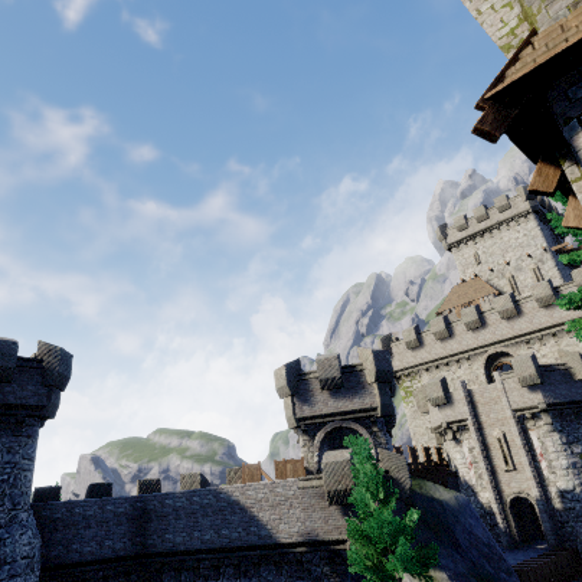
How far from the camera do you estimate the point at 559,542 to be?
104 feet

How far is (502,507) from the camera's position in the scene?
34.4 metres

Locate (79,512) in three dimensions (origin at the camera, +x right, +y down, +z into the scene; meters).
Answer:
(-10.25, 10.55, 22.18)

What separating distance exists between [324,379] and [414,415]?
66.9 ft

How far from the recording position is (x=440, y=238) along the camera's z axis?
5972 centimetres

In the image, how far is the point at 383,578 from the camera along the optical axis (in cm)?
1663

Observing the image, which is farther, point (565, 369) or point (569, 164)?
point (565, 369)

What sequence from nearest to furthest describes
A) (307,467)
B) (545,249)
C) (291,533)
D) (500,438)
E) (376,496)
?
1. (376,496)
2. (291,533)
3. (307,467)
4. (500,438)
5. (545,249)

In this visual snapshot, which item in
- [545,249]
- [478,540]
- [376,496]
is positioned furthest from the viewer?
[545,249]

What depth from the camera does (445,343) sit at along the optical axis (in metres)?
43.6

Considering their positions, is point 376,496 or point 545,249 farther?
point 545,249

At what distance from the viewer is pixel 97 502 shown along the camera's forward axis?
22713 millimetres

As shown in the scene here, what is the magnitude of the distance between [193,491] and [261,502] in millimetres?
3554

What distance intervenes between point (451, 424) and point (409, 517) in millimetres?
22330

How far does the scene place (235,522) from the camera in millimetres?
22465

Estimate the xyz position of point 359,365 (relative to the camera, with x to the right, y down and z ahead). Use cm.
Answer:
(388, 426, 2805)

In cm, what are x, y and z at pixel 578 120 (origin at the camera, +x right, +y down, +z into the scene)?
(307, -186, 513)

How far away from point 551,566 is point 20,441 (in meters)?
28.3

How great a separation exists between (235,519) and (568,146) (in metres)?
21.8

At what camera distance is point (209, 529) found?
74.2 ft

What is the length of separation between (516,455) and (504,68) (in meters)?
34.8

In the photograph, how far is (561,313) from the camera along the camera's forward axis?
37774mm

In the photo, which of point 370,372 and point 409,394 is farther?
point 409,394
